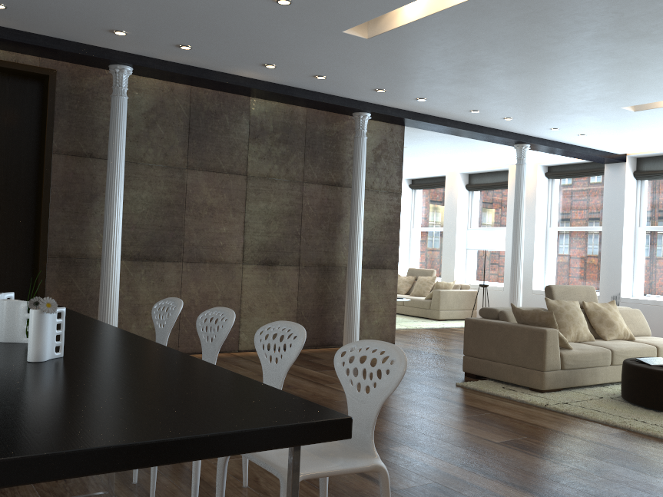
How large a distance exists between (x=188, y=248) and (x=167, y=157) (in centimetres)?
99

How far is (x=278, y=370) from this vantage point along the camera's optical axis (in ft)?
10.3

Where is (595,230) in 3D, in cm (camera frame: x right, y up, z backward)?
(463, 31, -1194)

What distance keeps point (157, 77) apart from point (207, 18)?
5.78 feet

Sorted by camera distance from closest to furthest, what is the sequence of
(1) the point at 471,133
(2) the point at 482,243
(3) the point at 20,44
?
(3) the point at 20,44 → (1) the point at 471,133 → (2) the point at 482,243

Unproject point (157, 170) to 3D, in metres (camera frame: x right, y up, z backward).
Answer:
(-1.83, 0.82, -7.14)

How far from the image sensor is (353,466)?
2349 millimetres

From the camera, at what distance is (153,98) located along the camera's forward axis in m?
7.10

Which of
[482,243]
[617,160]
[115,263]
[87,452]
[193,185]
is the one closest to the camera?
[87,452]

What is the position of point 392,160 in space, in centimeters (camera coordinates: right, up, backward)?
(80, 115, -892)

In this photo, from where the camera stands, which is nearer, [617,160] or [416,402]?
[416,402]

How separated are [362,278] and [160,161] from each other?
9.71ft

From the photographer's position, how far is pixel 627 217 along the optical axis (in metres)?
11.2

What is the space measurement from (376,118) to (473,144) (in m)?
2.71

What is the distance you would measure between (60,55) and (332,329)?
4321 millimetres

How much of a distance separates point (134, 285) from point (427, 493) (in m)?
4.51

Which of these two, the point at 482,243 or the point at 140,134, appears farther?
the point at 482,243

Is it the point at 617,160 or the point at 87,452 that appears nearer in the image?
the point at 87,452

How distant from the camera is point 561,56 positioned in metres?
5.98

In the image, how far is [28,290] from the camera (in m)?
6.68

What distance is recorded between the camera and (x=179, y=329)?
732cm

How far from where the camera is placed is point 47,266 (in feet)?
21.5

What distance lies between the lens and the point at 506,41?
566cm
